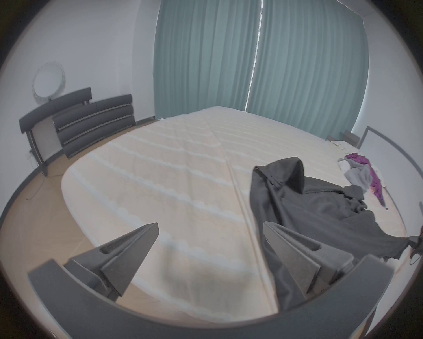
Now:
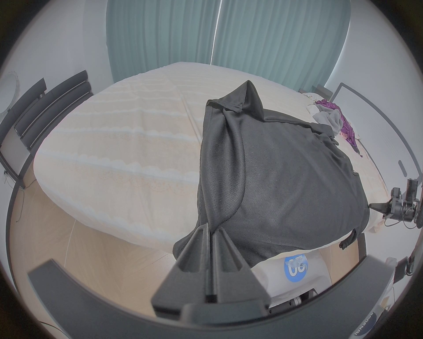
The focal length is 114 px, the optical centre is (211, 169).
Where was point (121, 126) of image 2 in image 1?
[167, 185]
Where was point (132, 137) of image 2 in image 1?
[179, 206]
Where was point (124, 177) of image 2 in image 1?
[171, 254]
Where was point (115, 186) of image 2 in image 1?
[161, 261]
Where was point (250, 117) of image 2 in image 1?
[290, 189]
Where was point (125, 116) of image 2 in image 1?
[170, 172]
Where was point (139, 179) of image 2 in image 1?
[187, 259]
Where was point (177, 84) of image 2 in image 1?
[219, 138]
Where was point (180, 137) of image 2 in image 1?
[228, 216]
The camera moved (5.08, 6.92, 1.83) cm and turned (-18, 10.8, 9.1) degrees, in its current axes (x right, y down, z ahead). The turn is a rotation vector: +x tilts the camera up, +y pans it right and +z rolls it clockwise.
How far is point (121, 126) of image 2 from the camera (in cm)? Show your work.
Match in image 1: (167, 185)
Lens distortion: too large to triangulate
Estimated depth ≈ 18.2 cm
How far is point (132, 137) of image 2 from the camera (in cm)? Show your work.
Match in image 1: (179, 206)
Lens distortion: too large to triangulate
Estimated depth ≈ 16.9 cm
